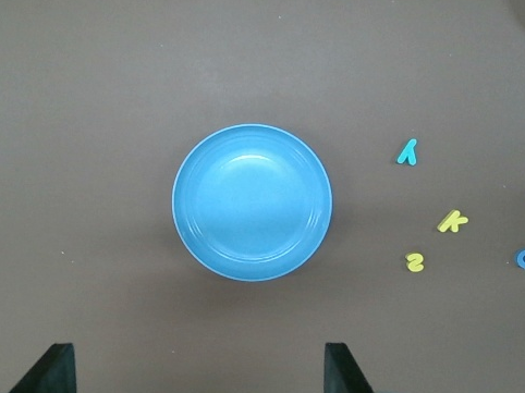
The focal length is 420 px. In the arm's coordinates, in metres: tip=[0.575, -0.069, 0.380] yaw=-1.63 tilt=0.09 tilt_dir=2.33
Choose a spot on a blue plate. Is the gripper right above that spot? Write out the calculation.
Blue plate: at (252, 204)
Where the gripper would land: (238, 195)
Offset right in the picture ≈ 0.017 m
Offset up in the picture ≈ -0.012 m
Picture right, in the arm's axes = (cos(yaw), sin(yaw)) = (cos(-1.63), sin(-1.63)) = (-0.059, -0.998)
Picture up, in the arm's axes = (-sin(yaw), cos(yaw)) = (0.998, -0.059)
Move = offset right × picture right + offset up × picture up = 0.017 × (-0.059, -0.998) + (-0.012) × (0.998, -0.059) = (-0.013, -0.016) m
New position = tip + move = (0.575, -0.069) + (-0.013, -0.016) = (0.562, -0.085) m
Length of the move = √((-0.013)² + (-0.016)²) = 0.021 m
Lined up (within 0.02 m)? 0.021 ≥ 0.02, so no
